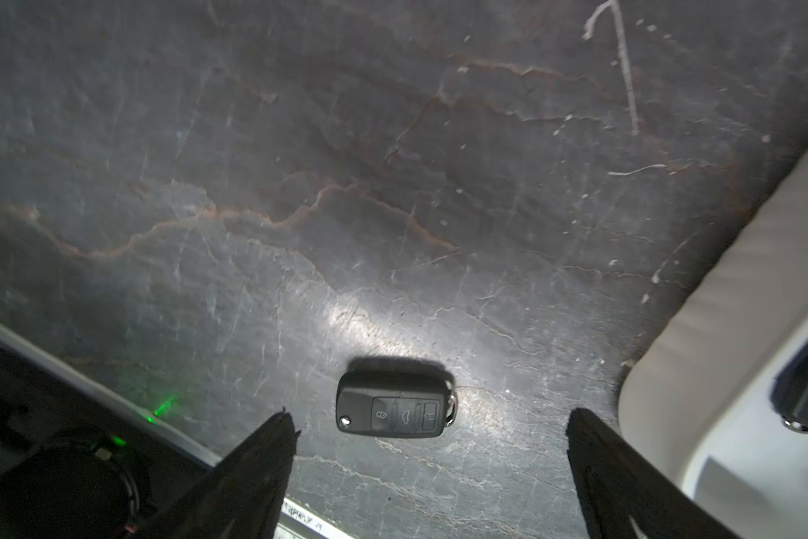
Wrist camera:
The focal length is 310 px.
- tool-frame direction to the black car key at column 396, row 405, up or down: Down.
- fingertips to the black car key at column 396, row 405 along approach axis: 0.06 m.
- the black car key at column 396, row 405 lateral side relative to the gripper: Left.
